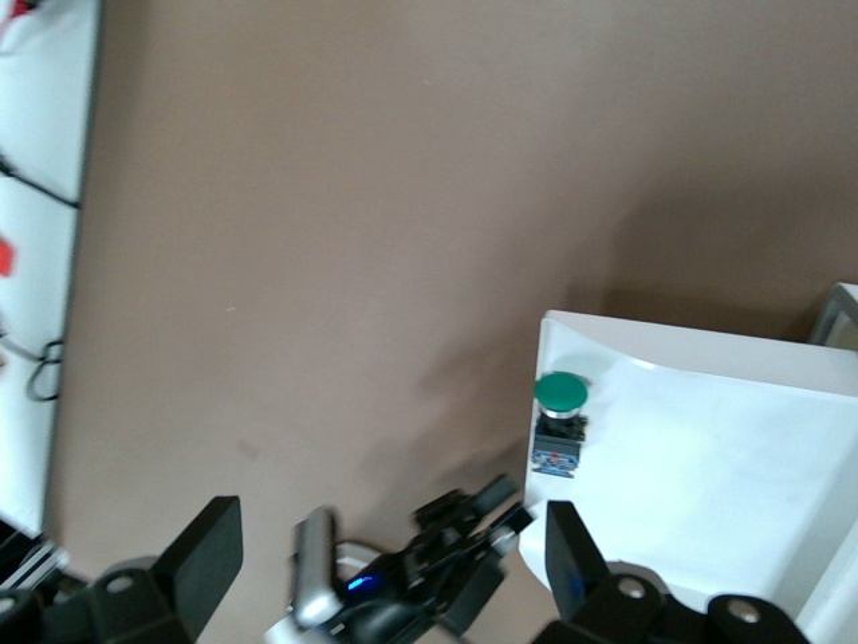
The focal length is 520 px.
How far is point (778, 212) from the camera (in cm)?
36.0
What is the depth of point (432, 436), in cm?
55.8
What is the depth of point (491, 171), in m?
0.405
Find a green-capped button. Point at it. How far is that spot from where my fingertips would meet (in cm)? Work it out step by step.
Where the fingertips would meet: pixel (398, 513), depth ~ 16.4 cm
Green-capped button: pixel (561, 392), depth ~ 37.6 cm
Ahead = object depth - fingertip depth = 37.6 - 16.4 = 21.2 cm
Right of the fingertips ~ 10.4 cm
Down from the fingertips ~ -1.0 cm
Straight-line distance = sqrt(ahead**2 + right**2 + down**2) = sqrt(21.2**2 + 10.4**2 + (-1.0)**2) = 23.6 cm
